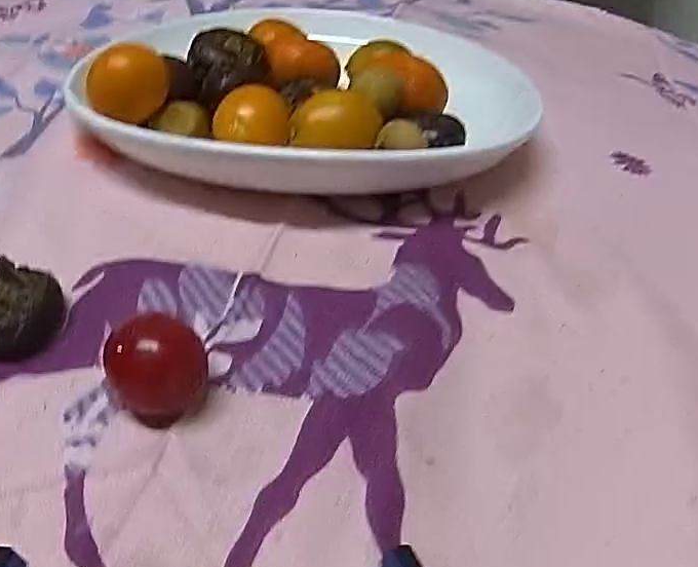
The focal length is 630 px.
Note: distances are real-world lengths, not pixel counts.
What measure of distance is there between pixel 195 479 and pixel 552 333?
135 millimetres

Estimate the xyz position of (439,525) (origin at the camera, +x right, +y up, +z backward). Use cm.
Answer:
(2.5, -6.1, -15.4)

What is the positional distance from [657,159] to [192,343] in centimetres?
31.9

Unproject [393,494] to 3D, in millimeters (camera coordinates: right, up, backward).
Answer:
(13, -54, -159)

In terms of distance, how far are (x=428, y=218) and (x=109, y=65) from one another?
0.501ft

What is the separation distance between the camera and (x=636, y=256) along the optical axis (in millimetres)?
267

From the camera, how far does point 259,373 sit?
0.191 meters

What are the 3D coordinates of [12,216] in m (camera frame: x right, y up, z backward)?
(-0.146, 0.034, -0.252)

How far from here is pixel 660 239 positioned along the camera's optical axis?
281 mm

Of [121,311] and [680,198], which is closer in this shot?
[121,311]

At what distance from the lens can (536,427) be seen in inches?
7.28

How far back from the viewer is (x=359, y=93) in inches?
10.70

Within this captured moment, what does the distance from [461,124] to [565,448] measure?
0.528 feet

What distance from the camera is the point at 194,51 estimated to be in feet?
1.010

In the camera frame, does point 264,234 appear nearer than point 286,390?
No

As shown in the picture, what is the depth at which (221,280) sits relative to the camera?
0.226 metres

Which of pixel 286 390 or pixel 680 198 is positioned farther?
pixel 680 198

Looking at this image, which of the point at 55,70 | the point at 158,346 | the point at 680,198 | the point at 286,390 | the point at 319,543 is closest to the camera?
the point at 319,543

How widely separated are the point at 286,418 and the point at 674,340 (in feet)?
0.509

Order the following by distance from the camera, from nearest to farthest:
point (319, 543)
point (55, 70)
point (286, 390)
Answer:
point (319, 543) < point (286, 390) < point (55, 70)

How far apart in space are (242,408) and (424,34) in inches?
12.68

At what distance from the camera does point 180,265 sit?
230 mm

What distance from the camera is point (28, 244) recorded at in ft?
0.773
